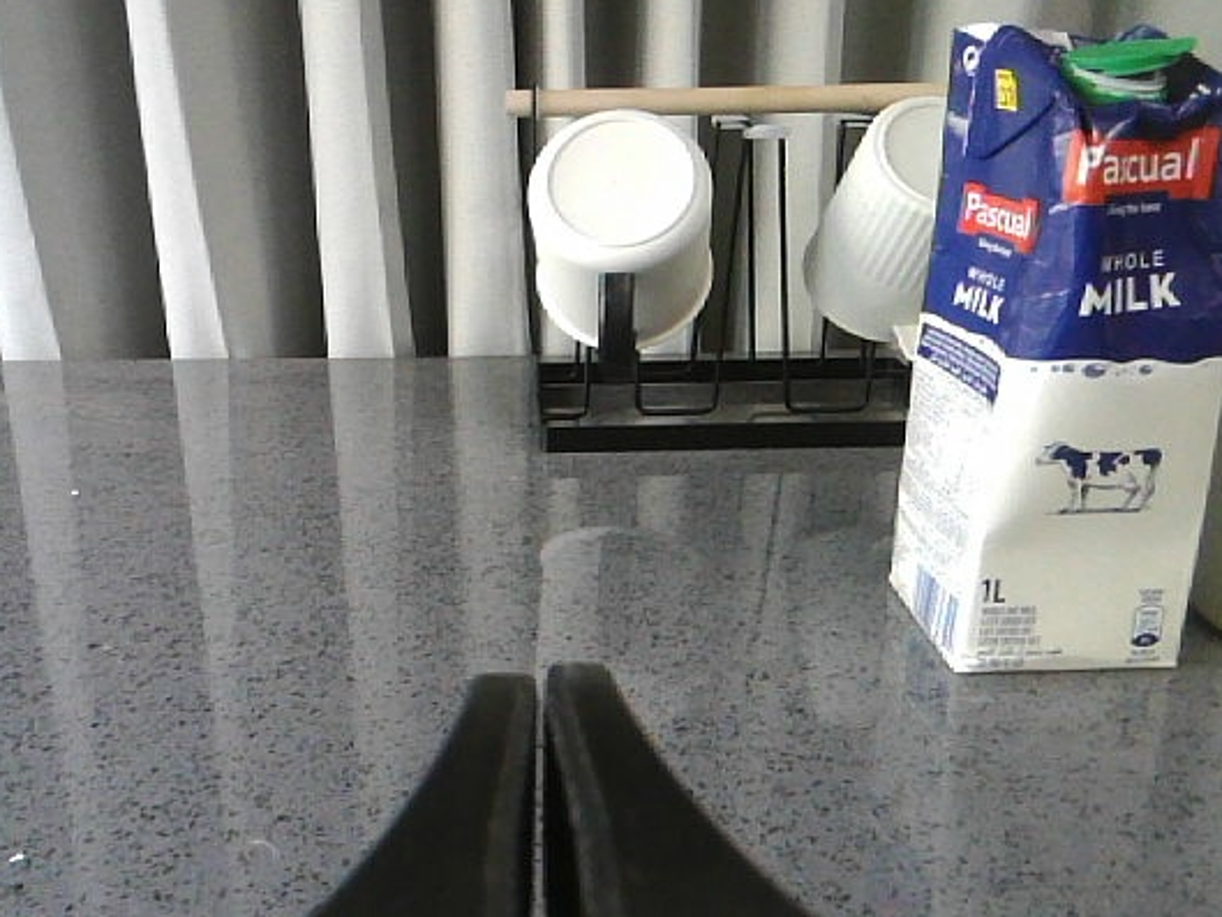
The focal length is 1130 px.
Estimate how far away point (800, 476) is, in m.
0.546
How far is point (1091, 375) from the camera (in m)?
0.330
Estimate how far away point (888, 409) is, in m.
0.611
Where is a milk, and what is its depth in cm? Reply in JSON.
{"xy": [1068, 352], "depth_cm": 32.8}
